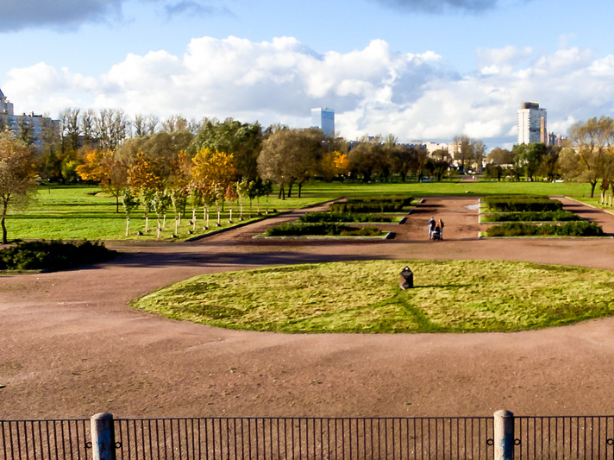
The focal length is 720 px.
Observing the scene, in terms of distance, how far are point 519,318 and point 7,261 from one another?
76.2 ft

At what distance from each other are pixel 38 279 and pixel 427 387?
21510mm

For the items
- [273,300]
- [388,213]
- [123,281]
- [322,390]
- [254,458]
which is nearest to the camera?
[254,458]

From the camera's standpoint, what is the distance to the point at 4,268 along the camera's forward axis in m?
33.7

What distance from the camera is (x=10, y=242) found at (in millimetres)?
41584

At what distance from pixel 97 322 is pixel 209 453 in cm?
1251

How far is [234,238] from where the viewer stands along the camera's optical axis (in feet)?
147

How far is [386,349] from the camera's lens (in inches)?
699

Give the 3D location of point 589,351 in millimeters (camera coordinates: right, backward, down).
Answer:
(6844, -16506, 2946)

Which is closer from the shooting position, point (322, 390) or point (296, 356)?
point (322, 390)

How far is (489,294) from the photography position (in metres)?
24.3

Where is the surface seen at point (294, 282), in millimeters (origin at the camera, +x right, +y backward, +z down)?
(-389, -28470, 2106)

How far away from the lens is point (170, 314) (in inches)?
917

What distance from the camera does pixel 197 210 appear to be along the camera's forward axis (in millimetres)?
68349

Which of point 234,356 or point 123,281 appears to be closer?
point 234,356

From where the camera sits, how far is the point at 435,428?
38.8 ft

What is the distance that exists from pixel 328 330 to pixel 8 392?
805cm

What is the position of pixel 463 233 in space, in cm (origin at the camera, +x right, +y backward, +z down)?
(989, -4463, 24)

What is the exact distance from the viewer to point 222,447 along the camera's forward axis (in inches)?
452

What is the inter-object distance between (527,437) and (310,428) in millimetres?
3685

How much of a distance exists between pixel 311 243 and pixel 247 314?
18.9m

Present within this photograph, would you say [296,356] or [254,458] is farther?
[296,356]

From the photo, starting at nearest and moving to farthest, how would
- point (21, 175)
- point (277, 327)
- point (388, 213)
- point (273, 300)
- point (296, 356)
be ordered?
1. point (296, 356)
2. point (277, 327)
3. point (273, 300)
4. point (21, 175)
5. point (388, 213)
